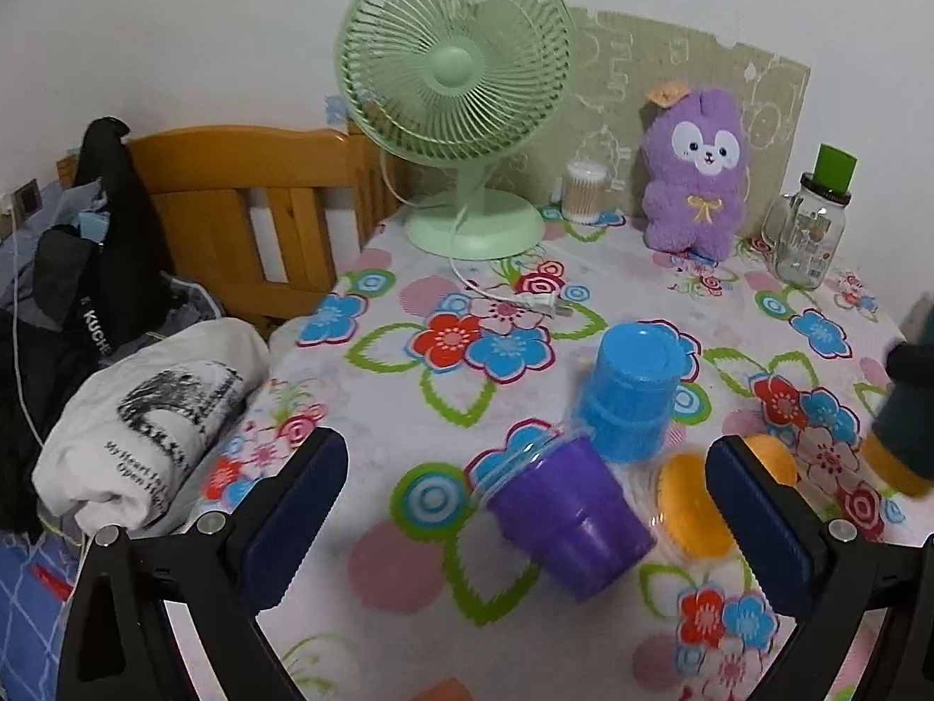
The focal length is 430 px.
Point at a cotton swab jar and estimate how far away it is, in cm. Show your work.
Pixel: (582, 189)
Edge pixels: (576, 223), (590, 160)
Size in pixels = √((590 − 576)² + (223 − 160)²) = 65 px
True size ≈ 8.6 cm
Distance from the camera = focal length × true size / size in pixels = 430 × 8.6 / 65 = 56.9 cm
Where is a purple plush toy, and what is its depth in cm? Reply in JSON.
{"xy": [698, 168], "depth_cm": 46.3}
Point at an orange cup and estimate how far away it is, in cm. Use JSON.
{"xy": [696, 507], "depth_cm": 21.6}
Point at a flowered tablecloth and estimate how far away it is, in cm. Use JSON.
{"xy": [448, 301], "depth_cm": 40.2}
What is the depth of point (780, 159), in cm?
52.4
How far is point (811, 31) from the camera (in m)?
0.41
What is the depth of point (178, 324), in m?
0.62
